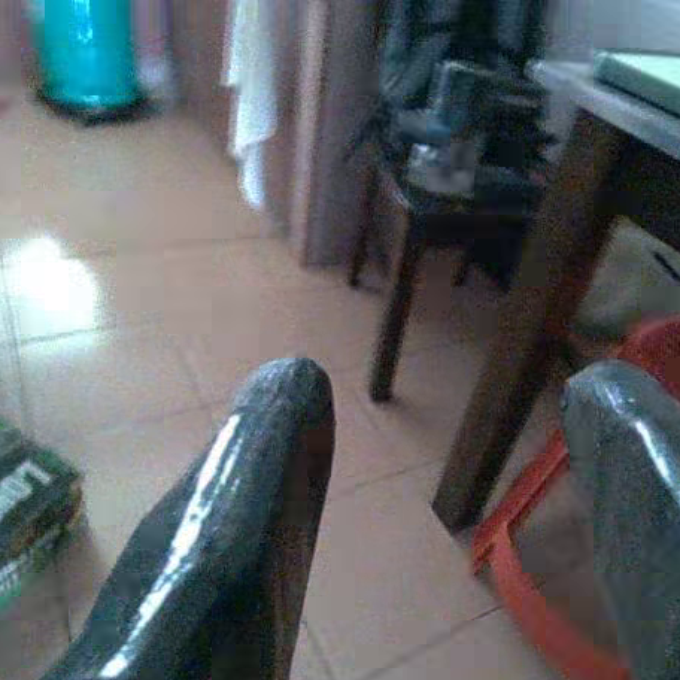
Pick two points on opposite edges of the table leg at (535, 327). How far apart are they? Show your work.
Physical size ≈ 7.7 cm
Opposite edges: (503, 315), (564, 339)
Size in the image = √((564 - 503)² + (339 - 315)²) = 66 px
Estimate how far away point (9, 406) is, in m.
0.943
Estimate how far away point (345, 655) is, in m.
0.774
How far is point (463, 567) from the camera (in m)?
0.889
